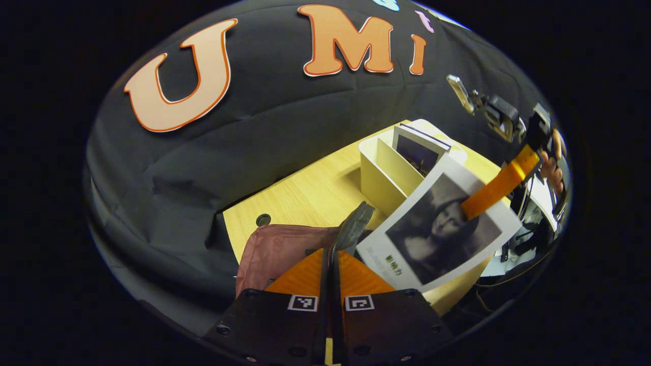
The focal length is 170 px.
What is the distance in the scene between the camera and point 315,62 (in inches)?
11.31

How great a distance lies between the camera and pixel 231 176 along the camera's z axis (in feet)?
1.45

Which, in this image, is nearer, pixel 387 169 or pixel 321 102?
pixel 321 102

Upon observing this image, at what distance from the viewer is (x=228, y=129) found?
0.33 m

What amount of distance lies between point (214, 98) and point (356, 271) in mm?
407

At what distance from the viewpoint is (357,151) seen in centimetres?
67.3

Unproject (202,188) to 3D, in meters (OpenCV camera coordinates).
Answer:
(-0.380, 0.009, 0.405)

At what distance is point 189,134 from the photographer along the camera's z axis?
0.27 m

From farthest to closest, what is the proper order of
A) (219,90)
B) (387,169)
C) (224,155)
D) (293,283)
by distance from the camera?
(387,169)
(224,155)
(219,90)
(293,283)

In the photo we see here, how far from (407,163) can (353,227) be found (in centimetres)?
31.6

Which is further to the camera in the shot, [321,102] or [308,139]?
[308,139]

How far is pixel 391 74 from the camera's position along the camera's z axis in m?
0.43

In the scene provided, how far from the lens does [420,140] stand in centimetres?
33.7

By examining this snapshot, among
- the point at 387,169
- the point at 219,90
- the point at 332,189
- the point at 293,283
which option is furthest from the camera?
the point at 332,189

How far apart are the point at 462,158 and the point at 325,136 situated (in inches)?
19.35

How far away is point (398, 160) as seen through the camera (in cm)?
41.0

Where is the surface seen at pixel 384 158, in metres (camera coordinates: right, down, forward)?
(0.182, -0.093, 0.456)

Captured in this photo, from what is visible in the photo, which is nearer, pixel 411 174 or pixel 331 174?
pixel 411 174

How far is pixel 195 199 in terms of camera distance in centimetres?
41.5

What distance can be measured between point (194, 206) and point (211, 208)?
0.07m

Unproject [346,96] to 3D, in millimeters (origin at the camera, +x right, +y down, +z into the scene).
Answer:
(71, -316, 437)

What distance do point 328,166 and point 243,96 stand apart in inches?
16.74

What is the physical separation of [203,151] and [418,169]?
577 mm
